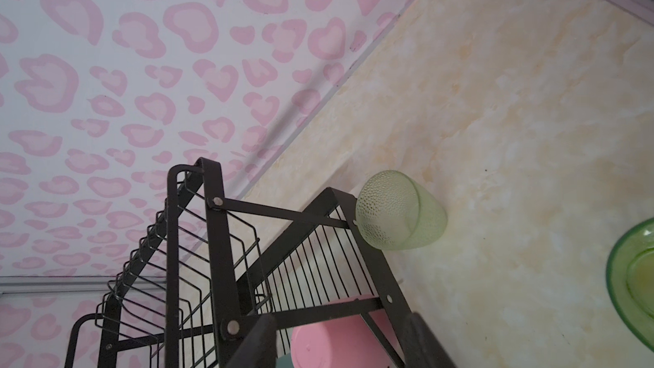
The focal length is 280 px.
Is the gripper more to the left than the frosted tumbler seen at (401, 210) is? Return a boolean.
True
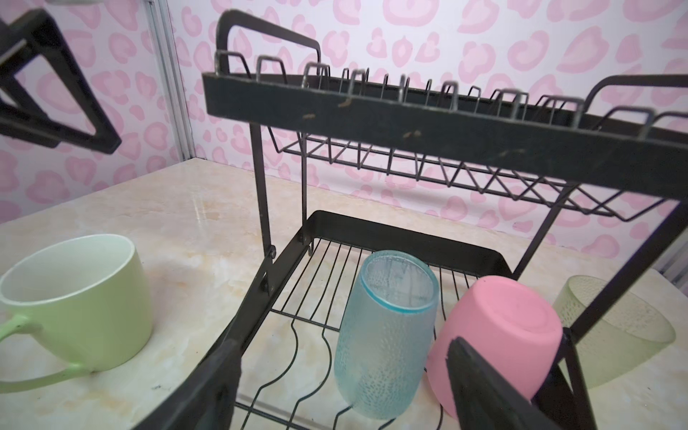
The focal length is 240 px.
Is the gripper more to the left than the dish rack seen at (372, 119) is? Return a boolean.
True
